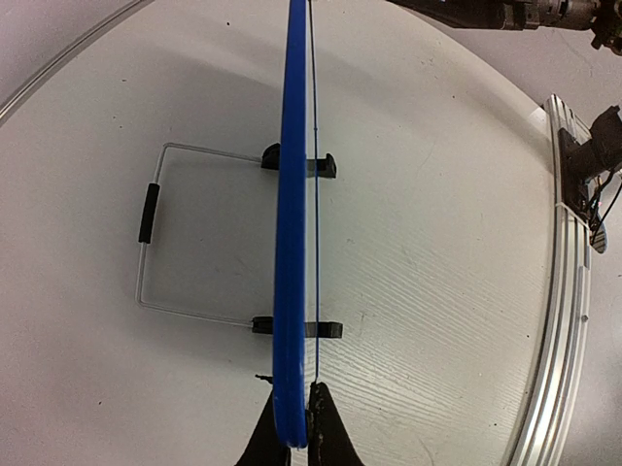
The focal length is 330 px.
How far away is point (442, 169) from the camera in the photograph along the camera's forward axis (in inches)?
15.07

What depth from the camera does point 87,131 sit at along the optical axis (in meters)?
0.296

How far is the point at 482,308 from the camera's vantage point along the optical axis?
12.71 inches

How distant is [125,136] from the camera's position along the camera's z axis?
0.997 feet

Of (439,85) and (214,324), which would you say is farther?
(439,85)

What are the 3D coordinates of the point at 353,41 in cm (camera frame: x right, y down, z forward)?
(7.7, -28.3, 44.6)

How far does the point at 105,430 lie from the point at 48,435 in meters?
0.060

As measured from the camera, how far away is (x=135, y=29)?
36.8cm

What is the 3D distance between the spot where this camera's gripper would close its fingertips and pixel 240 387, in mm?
178

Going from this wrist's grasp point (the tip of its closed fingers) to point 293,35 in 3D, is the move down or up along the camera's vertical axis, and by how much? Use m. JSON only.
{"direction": "up", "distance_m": 0.112}

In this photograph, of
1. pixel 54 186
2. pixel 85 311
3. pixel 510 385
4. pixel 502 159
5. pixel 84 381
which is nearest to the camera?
pixel 84 381

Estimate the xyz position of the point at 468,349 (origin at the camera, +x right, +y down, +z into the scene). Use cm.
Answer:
(17.4, 12.8, 30.1)

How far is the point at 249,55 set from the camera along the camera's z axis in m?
0.384

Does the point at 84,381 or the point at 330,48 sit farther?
the point at 330,48

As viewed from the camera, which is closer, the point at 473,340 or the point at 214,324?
the point at 214,324

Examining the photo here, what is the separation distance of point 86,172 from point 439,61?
544 millimetres

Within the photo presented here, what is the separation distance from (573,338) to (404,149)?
1.167 ft

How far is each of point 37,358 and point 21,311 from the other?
0.046 metres

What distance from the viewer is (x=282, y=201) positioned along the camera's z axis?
0.069m

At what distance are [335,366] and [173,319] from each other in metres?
0.143

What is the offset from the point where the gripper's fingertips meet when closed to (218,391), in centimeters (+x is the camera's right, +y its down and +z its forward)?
(-6.9, 8.2, 14.6)

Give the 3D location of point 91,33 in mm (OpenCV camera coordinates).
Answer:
(-306, -281, 354)

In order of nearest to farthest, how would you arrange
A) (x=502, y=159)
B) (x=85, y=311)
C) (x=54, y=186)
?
1. (x=85, y=311)
2. (x=54, y=186)
3. (x=502, y=159)

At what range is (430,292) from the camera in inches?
12.40

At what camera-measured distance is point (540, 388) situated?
0.967ft

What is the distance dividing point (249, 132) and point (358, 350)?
0.243m

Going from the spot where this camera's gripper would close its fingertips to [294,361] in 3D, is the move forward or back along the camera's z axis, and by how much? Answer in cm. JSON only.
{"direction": "back", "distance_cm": 3.5}
